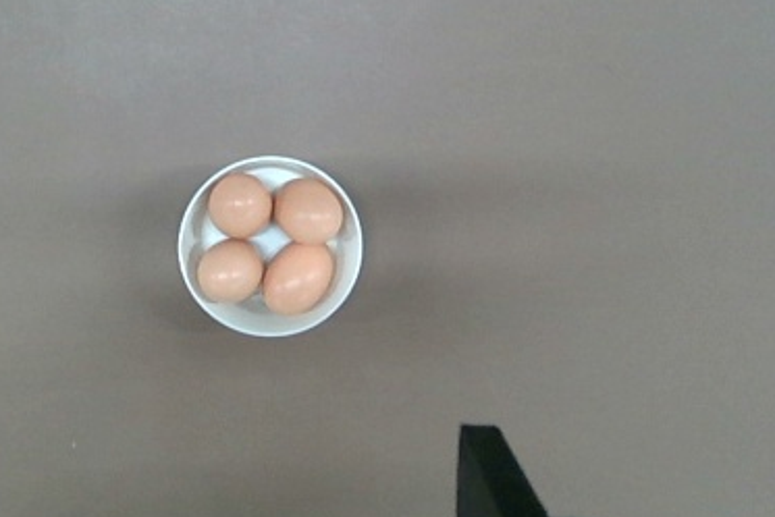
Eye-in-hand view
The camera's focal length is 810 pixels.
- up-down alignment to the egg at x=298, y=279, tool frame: down: 65 mm
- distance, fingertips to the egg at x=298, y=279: 357 mm
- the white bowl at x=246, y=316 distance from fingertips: 371 mm
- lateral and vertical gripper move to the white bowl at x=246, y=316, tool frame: left: 9 mm / down: 93 mm
